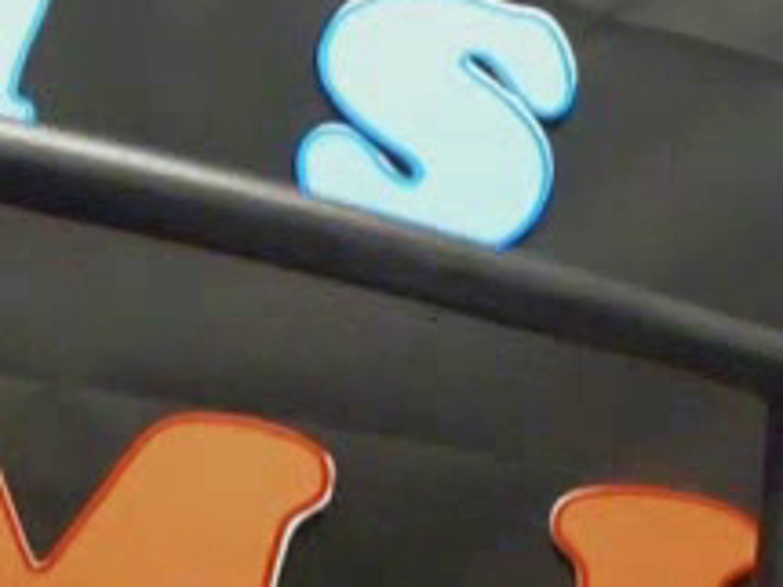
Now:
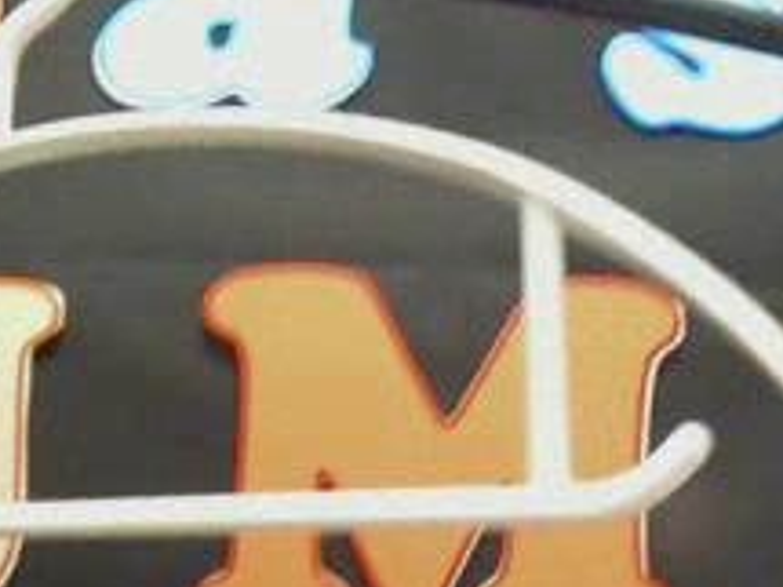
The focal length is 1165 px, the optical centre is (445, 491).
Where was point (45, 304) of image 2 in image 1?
out of view
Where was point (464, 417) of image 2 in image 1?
[59, 562]
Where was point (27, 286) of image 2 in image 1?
out of view
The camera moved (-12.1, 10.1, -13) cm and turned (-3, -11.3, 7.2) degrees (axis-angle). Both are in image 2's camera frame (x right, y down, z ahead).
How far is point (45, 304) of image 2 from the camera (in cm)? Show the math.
In image 1: out of view, so can't triangulate
Estimated depth ≈ 94.5 cm
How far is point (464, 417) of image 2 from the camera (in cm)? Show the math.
In image 1: (59, 562)
Lens distortion: too large to triangulate
Estimated depth ≈ 94.0 cm
